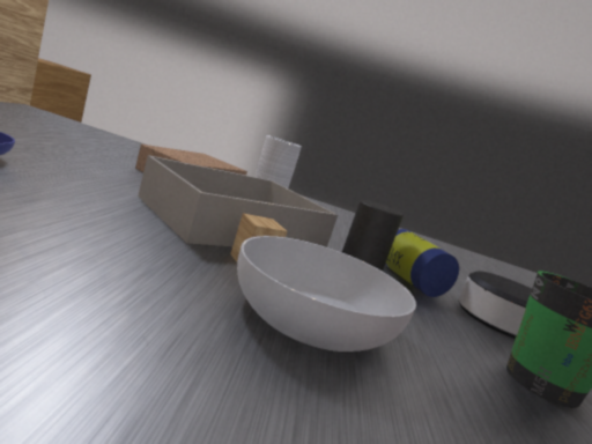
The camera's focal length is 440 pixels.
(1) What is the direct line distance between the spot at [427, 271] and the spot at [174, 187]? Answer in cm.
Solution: Around 24.3 centimetres
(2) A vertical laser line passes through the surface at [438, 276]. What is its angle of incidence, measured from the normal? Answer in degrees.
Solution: Around 90 degrees
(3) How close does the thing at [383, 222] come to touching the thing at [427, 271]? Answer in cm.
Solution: Around 0.9 centimetres
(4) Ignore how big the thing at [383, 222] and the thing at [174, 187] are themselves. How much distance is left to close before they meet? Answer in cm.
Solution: Around 1.6 centimetres
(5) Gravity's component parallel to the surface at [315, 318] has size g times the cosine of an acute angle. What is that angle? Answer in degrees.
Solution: Around 10 degrees
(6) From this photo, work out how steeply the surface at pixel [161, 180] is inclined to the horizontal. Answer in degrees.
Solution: Around 90 degrees
